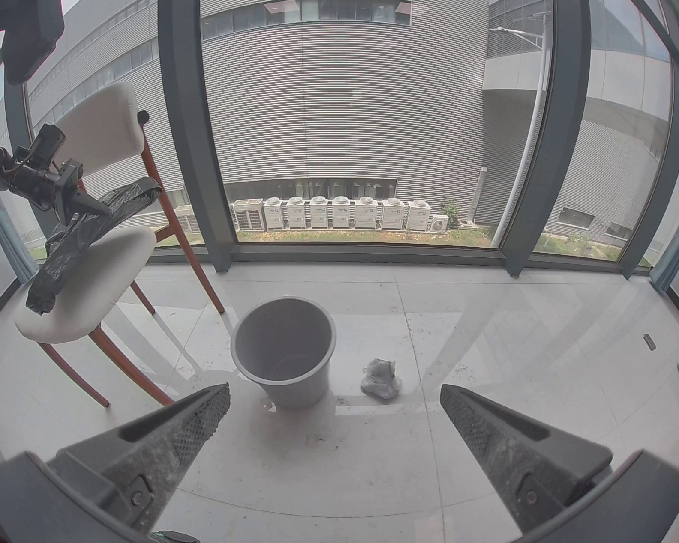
Depth to the spot at pixel (288, 167), please. -> 82.9 cm.
Tell me the distance between the camera and the spot at pixel (320, 254). -> 97.5 cm.
How far is the spot at pixel (288, 167) from the spot at pixel (236, 95)? -> 34.5 cm.
From this vantage point, how far off is the spot at pixel (257, 359)? -> 52.2 cm.
Compute the depth of the spot at pixel (182, 338) in camera coordinates. -> 66.4 cm.
Please report the distance between the lens and the spot at pixel (298, 80). -> 63.0 cm.
